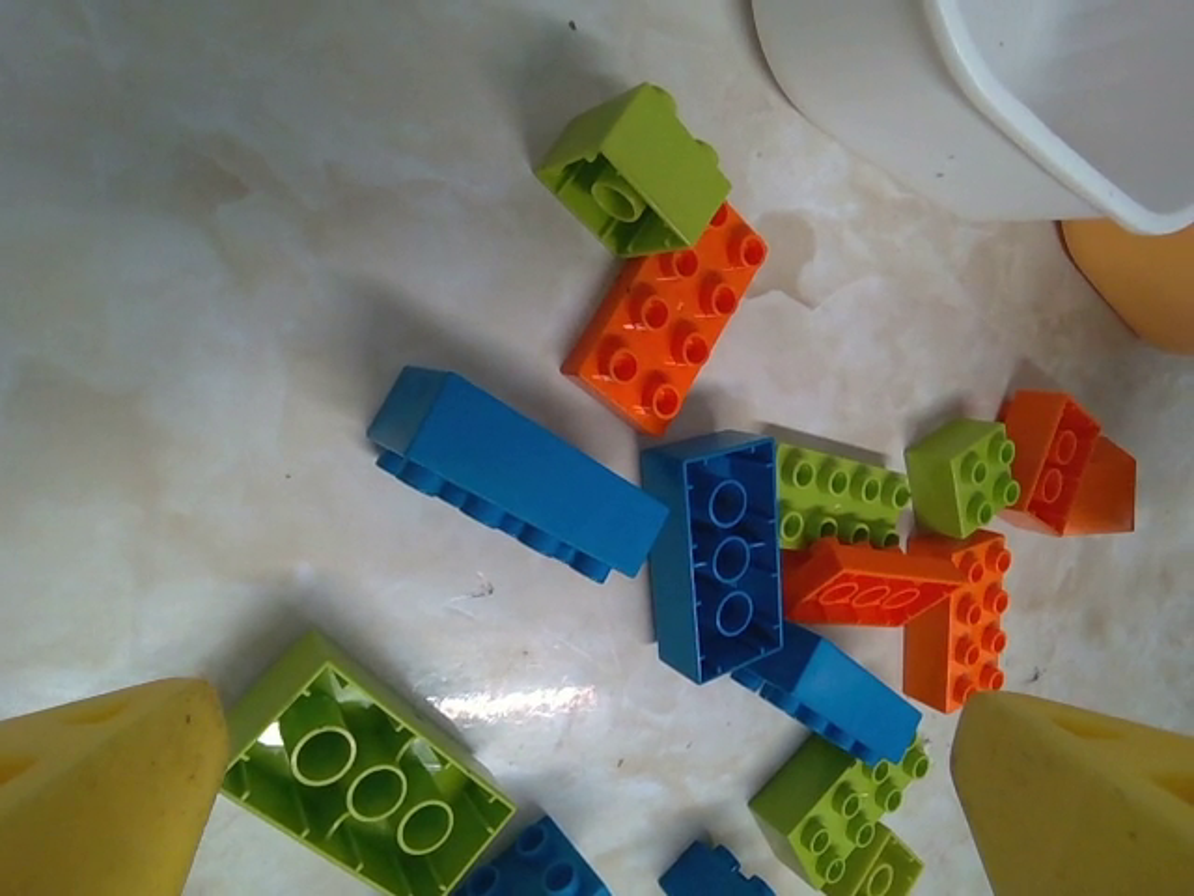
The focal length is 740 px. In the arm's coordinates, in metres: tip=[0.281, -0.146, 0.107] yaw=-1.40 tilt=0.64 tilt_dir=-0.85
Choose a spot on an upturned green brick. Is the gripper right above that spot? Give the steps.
Upturned green brick: at (364, 775)
Going straight down, the gripper lands at: (377, 552)
Error right in the image ~ -0.010 m
Error up in the image ~ -0.043 m
Image right, in the arm's axes = (cos(yaw), sin(yaw)) = (cos(-1.40), sin(-1.40)) = (0.170, -0.985)
Image up, in the arm's axes = (-sin(yaw), cos(yaw)) = (0.985, 0.170)
Move = error right * image right + error up * image up = -0.010 * (0.170, -0.985) + (-0.043) * (0.985, 0.170) = (-0.044, 0.003) m
Target = tip + move = (0.281, -0.146) + (-0.044, 0.003) = (0.237, -0.143) m
Length of the move = sqrt((-0.044)**2 + 0.003**2) = 0.044 m
Lined up (within 0.02 m)? 0.044 >= 0.02, so no
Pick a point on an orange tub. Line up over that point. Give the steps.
Orange tub: at (1148, 280)
Going straight down, the gripper lands at: (377, 552)
Error right in the image ~ 0.291 m
Error up in the image ~ 0.076 m
Image right, in the arm's axes = (cos(yaw), sin(yaw)) = (cos(-1.40), sin(-1.40)) = (0.170, -0.985)
Image up, in the arm's axes = (-sin(yaw), cos(yaw)) = (0.985, 0.170)
Move = error right * image right + error up * image up = 0.291 * (0.170, -0.985) + 0.076 * (0.985, 0.170) = (0.124, -0.274) m
Target = tip + move = (0.281, -0.146) + (0.124, -0.274) = (0.405, -0.420) m
Length of the move = sqrt(0.124**2 + (-0.274)**2) = 0.301 m
Lined up before moving (within 0.02 m)? 0.301 >= 0.02, so no
